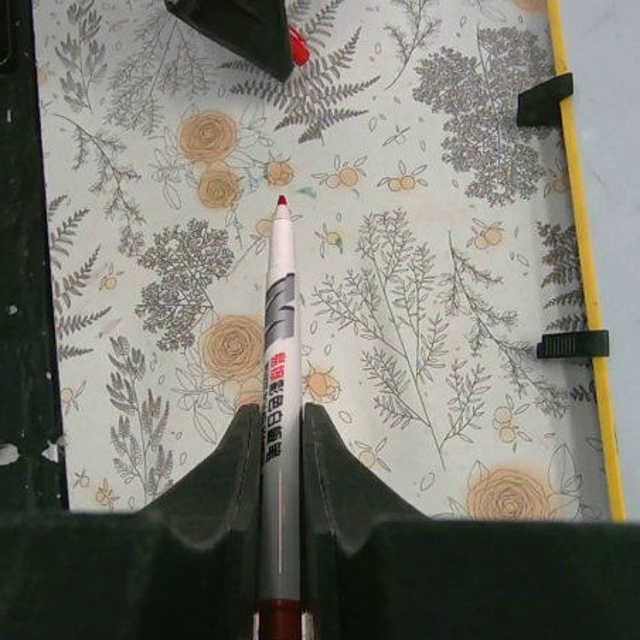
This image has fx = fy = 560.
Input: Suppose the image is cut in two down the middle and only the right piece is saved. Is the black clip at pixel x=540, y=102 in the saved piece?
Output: yes
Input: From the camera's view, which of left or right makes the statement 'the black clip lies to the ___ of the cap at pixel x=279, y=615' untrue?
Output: left
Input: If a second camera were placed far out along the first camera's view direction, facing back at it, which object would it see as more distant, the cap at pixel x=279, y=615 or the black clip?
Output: the cap
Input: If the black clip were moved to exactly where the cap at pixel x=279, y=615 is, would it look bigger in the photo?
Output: yes
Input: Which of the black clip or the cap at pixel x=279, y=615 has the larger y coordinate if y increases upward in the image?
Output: the black clip
